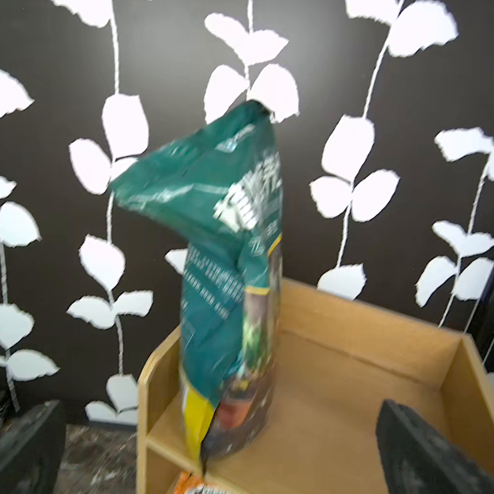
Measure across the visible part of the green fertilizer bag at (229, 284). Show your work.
True span ~ 25.2 cm
Edges: (186, 137), (267, 415)
Span in pixels = sqrt((267 - 186)**2 + (415 - 137)**2) = 290 px
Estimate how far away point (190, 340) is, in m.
0.304
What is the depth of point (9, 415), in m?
0.686
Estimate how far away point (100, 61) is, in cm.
48.4
